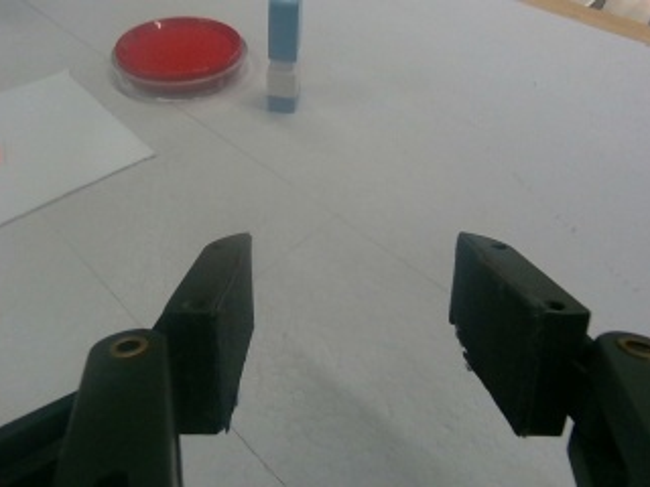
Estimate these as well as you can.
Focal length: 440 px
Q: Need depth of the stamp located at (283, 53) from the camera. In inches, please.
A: 8.9 inches.
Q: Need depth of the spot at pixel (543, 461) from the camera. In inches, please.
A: 5.4 inches.
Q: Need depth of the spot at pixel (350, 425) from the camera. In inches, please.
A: 5.5 inches.
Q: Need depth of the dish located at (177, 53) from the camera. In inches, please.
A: 10.3 inches.
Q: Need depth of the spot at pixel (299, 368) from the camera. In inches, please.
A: 6.0 inches.
